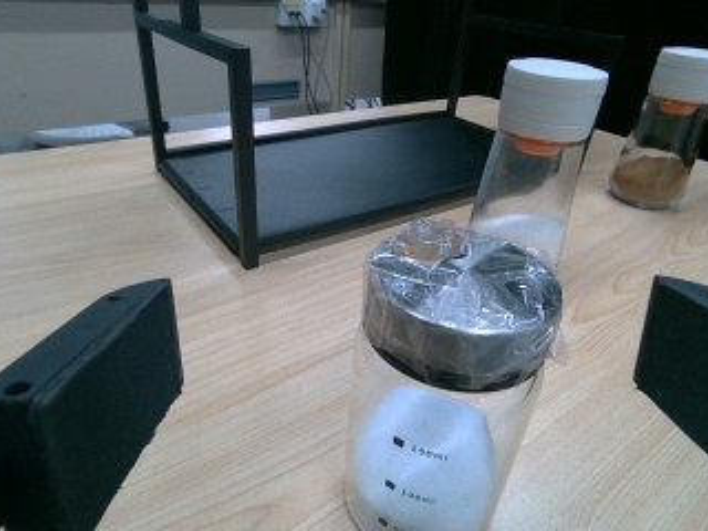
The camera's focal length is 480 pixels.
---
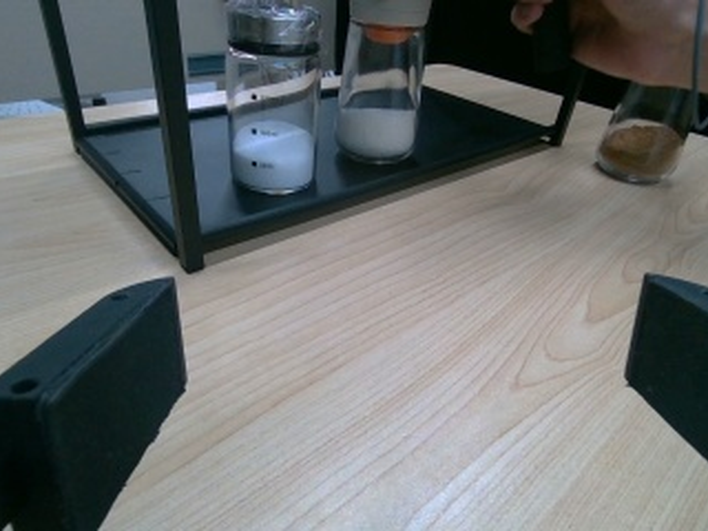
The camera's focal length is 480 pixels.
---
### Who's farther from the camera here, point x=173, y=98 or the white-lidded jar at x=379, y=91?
white-lidded jar at x=379, y=91

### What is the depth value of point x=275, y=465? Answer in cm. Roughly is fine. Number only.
19

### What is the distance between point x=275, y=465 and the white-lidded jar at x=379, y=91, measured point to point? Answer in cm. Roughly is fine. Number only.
29

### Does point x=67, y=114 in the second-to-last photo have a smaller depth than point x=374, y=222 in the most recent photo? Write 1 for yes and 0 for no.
0

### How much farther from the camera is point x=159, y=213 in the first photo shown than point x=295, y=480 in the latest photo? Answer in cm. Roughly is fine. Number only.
24

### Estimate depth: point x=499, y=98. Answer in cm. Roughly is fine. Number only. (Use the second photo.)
66

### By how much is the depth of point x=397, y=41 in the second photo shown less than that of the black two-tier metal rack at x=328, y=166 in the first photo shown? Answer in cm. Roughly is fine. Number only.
14

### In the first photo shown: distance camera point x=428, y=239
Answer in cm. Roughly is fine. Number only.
17

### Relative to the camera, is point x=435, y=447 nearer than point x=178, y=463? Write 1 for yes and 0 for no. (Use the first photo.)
1

